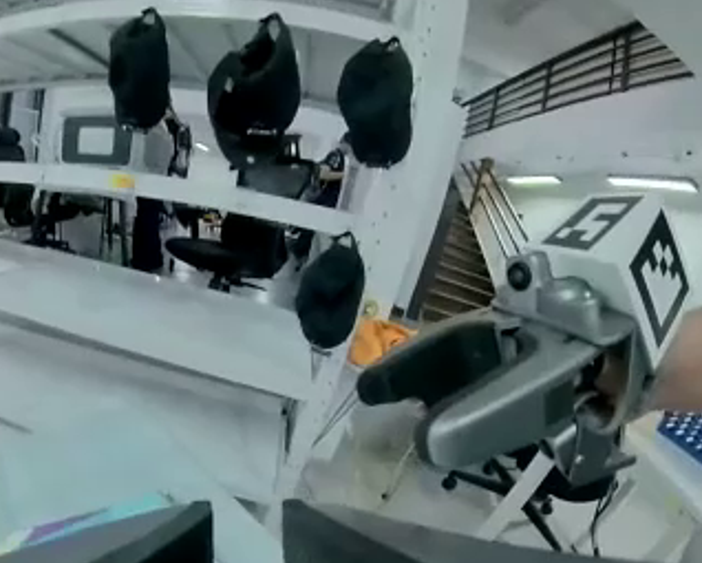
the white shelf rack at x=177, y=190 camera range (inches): 26.3
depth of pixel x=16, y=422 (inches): 27.0
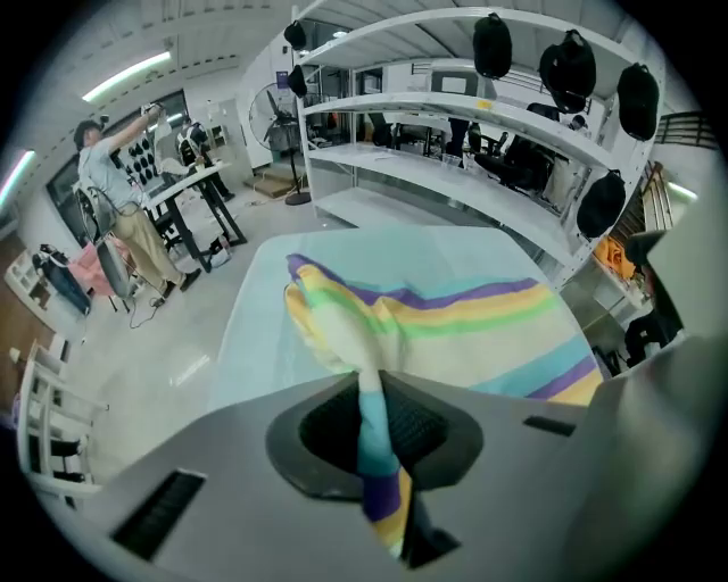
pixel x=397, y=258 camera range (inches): 11.8
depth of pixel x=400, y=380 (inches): 3.8
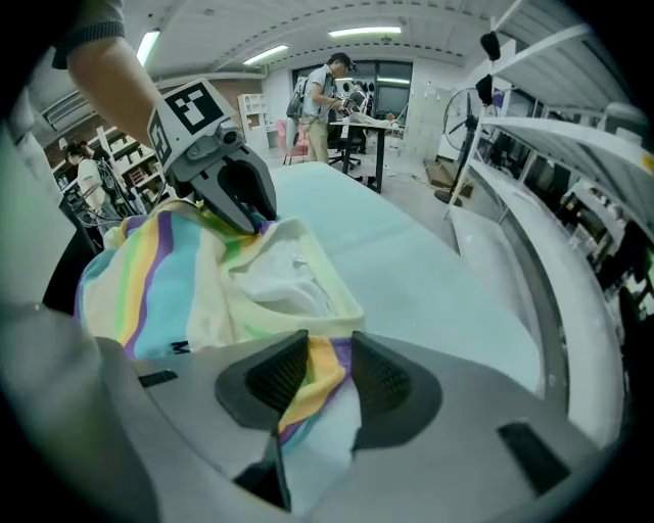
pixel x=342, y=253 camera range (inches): 6.6
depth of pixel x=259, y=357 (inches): 2.6
